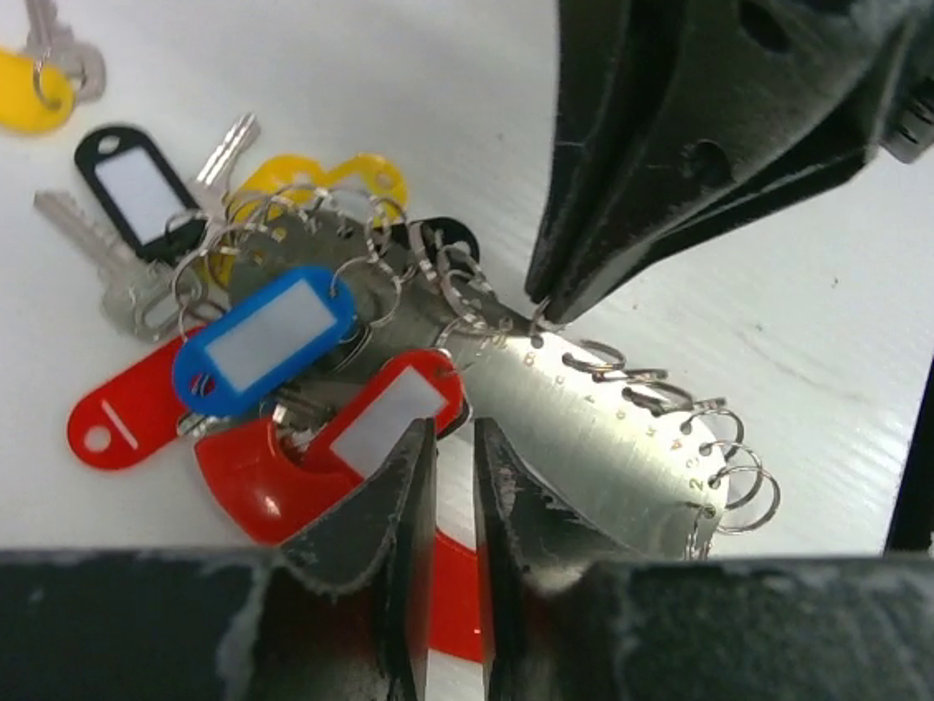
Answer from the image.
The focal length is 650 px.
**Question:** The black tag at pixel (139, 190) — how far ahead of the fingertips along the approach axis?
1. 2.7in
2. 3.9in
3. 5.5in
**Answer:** 1.

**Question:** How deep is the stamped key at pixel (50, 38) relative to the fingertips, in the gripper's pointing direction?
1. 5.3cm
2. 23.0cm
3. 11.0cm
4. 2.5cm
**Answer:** 3.

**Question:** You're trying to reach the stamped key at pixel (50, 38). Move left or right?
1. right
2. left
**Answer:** 2.

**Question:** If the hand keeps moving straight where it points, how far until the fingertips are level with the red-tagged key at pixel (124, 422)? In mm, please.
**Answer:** 8mm

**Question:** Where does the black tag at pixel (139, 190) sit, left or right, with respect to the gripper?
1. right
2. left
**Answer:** 2.

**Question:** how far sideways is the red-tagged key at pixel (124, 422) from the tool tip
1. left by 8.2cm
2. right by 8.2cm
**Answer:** 1.

